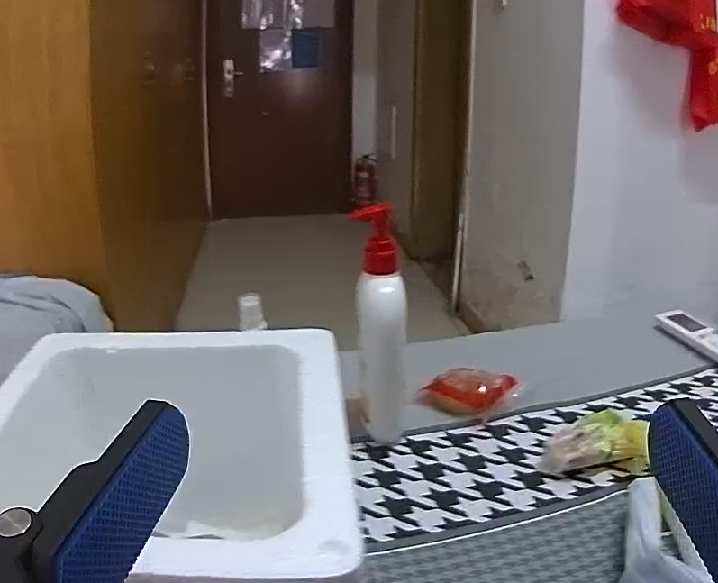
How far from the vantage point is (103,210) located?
4.480 ft

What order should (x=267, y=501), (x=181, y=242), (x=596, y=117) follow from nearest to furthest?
(x=267, y=501) < (x=596, y=117) < (x=181, y=242)

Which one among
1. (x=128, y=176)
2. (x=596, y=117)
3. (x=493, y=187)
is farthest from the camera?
(x=493, y=187)

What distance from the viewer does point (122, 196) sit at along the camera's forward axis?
5.180 feet

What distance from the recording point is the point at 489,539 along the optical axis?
35.8cm

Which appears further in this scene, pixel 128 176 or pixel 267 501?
pixel 128 176

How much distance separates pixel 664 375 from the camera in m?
0.535

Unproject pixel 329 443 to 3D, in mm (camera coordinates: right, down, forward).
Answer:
(-13, 61, 218)

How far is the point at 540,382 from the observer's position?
54.5 cm

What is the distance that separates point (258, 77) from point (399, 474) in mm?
3640

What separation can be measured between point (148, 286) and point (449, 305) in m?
1.341

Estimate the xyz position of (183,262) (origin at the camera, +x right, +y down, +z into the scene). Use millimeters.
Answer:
(-879, -131, 2677)

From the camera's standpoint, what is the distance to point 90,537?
75mm

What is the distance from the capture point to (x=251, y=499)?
1.085 ft

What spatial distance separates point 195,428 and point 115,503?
9.42 inches

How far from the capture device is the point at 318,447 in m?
0.216

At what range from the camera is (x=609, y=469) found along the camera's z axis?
41.2 centimetres

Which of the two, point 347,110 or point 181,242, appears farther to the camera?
point 347,110

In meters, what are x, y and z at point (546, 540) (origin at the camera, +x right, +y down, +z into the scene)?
(0.127, 0.179, 0.350)

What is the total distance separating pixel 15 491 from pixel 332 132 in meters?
3.828

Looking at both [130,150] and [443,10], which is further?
[443,10]

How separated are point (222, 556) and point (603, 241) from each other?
1.543 m

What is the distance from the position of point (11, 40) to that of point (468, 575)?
149.7cm
